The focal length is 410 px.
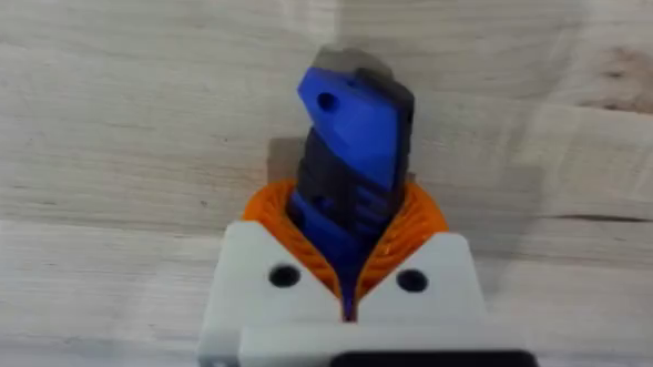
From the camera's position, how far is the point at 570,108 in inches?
6.91

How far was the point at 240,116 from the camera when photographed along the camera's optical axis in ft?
0.594

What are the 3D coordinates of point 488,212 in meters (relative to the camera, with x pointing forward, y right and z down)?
(0.208, 0.084, 0.015)

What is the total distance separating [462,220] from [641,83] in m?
0.098

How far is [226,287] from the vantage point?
13.5cm

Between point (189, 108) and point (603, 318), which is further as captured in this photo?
point (603, 318)

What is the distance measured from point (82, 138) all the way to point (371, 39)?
0.138 metres

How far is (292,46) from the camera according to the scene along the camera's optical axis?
0.163 meters

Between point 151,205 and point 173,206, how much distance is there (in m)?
0.011

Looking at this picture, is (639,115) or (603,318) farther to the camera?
(603,318)

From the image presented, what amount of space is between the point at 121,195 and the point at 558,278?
0.807 feet

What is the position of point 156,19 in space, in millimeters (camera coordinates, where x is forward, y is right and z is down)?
(159, -67, -65)

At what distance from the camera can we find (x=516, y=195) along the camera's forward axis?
0.663ft

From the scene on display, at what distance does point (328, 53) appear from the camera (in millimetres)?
164

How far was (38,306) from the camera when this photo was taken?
0.833ft

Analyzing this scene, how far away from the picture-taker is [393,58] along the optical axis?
165 millimetres

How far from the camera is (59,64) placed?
17.0 cm

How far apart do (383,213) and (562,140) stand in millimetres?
92

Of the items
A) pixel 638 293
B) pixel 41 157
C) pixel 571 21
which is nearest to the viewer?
pixel 571 21

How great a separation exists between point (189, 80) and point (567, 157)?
176 millimetres

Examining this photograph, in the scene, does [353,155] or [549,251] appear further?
[549,251]

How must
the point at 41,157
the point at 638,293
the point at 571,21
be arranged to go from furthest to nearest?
the point at 638,293 > the point at 41,157 > the point at 571,21

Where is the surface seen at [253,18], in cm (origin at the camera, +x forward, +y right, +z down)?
(15.8, -2.9, -6.5)
